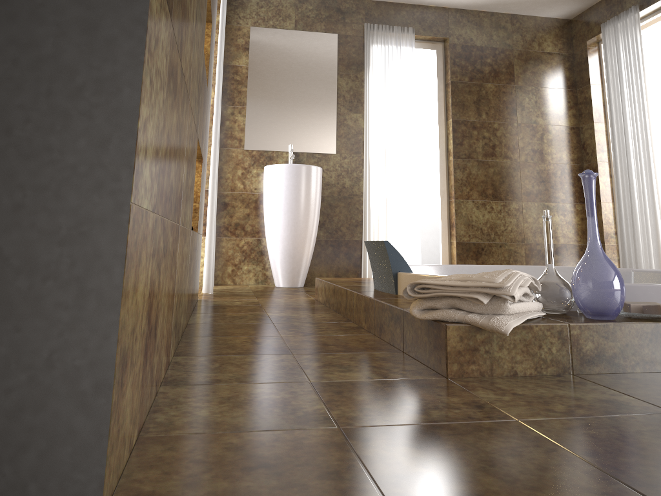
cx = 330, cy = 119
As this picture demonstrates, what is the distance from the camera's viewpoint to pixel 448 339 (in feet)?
4.49

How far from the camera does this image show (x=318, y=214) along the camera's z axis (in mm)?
4269

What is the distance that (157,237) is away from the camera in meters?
1.01

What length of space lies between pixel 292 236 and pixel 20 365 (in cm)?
349

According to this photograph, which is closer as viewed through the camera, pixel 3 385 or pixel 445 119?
pixel 3 385

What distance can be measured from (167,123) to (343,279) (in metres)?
2.24

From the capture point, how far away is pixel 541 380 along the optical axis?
4.40 feet

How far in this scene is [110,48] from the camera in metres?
0.75

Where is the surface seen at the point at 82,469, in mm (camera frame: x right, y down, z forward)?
(-285, 403, 642)

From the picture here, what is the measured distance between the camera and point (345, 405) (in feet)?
3.60

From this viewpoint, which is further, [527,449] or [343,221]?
[343,221]

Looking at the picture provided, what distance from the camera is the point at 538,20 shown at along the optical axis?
5371 mm

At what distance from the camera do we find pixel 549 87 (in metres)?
5.24

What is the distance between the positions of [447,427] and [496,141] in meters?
4.26

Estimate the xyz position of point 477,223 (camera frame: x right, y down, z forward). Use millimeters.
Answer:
(1268, 899, 4817)

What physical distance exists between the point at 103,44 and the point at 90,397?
0.44 m

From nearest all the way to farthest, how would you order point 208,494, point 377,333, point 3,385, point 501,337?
point 3,385 < point 208,494 < point 501,337 < point 377,333

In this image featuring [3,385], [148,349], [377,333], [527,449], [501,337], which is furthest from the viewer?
[377,333]

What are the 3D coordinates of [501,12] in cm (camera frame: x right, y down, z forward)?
(163, -102, 531)

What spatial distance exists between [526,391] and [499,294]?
217mm

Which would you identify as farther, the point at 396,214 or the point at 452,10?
the point at 452,10

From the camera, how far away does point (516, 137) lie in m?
5.06

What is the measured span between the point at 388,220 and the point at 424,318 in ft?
10.5
